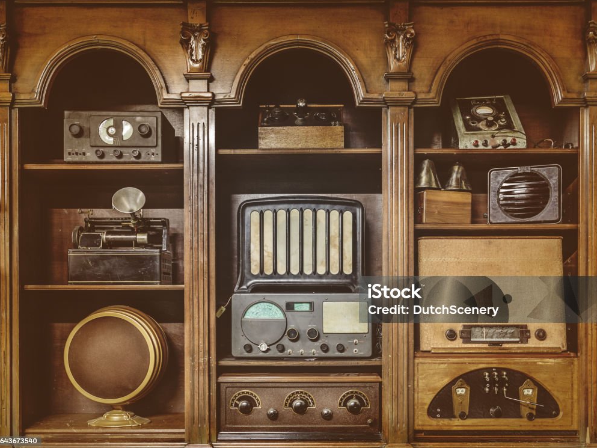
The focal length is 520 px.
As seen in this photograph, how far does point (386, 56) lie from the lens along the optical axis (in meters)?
2.48

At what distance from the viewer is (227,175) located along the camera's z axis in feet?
9.71

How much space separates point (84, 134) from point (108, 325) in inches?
37.4

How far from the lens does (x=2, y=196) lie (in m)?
2.48

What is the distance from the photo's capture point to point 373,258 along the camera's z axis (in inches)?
117

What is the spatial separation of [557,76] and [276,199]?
4.83 feet

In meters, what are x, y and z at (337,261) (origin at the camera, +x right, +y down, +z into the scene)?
(0.20, 0.19, 2.62)

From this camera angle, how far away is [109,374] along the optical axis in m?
2.57

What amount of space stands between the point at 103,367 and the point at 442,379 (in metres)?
1.65

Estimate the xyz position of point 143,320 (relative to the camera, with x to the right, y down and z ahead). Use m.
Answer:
(-0.77, 0.48, 2.60)

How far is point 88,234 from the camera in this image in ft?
8.69

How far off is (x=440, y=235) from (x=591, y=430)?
3.73ft

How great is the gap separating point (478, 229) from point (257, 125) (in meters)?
1.34

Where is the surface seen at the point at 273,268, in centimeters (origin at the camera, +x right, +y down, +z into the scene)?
(-12, 22, 261)

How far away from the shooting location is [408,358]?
2.44 m

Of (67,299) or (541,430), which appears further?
(67,299)

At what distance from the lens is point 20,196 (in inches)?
98.5

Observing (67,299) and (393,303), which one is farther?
(67,299)

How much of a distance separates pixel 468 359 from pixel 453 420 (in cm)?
29

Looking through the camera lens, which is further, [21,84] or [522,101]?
[522,101]

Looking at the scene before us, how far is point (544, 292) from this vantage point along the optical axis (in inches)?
97.3
